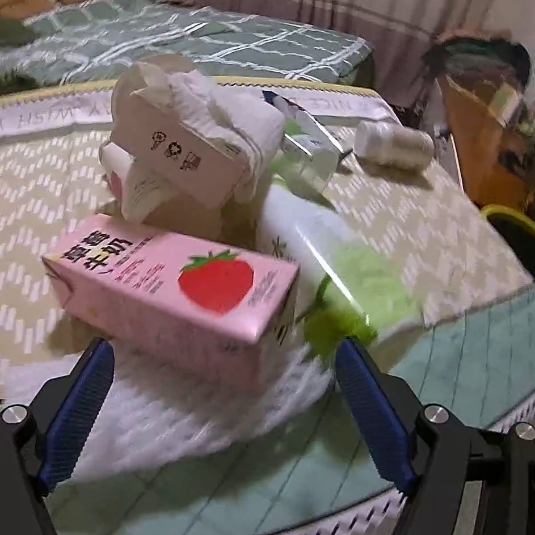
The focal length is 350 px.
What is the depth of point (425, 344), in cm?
19.6
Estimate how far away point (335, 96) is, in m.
0.430
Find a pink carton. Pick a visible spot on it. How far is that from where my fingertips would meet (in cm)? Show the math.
Where the fingertips would meet: at (219, 346), depth ≈ 13.1 cm
Pink carton: at (209, 307), depth ≈ 13.0 cm
Ahead = object depth − fingertip depth = 13.0 − 13.1 = -0.1 cm
Right of the fingertips ≈ -0.4 cm
Down from the fingertips ≈ -1.5 cm
Distance = √(ahead² + right² + down²) = √((-0.1)² + (-0.4)² + (-1.5)²) = 1.6 cm
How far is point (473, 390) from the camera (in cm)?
17.2
